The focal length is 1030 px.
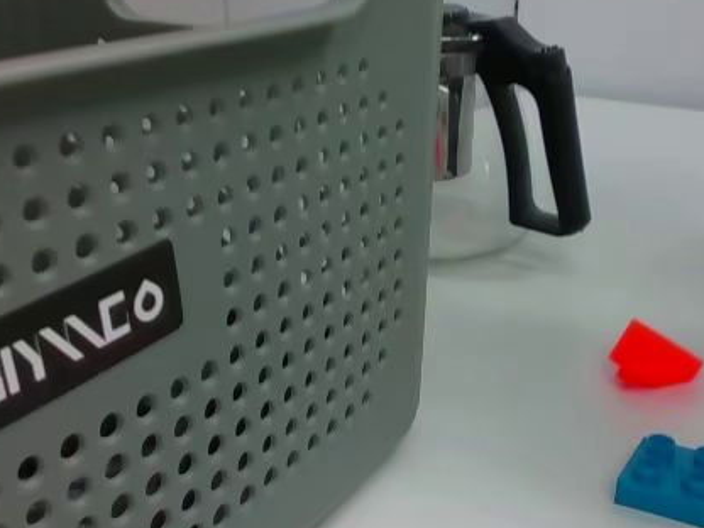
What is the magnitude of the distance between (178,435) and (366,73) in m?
0.110

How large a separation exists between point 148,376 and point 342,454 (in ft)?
0.322

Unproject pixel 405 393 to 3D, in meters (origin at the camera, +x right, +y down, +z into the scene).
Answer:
(0.018, 0.044, 0.345)

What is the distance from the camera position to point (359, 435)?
320 millimetres

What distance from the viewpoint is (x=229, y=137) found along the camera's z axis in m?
0.238

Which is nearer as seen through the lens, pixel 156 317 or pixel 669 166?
pixel 156 317

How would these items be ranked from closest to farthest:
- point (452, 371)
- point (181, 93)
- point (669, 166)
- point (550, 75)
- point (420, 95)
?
point (181, 93) → point (420, 95) → point (452, 371) → point (550, 75) → point (669, 166)

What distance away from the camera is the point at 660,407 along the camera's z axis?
0.391m

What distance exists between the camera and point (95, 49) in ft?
0.642

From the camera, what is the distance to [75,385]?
0.212 m

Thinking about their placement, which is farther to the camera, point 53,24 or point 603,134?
point 603,134

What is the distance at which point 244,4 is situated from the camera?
0.656 meters

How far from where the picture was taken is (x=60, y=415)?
211 mm

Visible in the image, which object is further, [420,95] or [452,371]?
[452,371]

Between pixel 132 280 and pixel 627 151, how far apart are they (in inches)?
22.89

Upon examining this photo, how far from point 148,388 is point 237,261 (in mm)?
38

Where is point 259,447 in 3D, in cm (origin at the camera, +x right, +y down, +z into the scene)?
(-2.4, 4.8, 27.0)

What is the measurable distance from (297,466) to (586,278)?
0.268 m

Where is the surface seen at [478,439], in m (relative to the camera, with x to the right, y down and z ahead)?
(0.046, 0.064, 0.371)

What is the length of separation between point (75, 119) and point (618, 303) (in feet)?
1.116

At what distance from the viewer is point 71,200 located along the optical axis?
20.5 cm

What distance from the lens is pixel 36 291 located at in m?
0.200

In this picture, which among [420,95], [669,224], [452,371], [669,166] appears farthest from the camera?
[669,166]
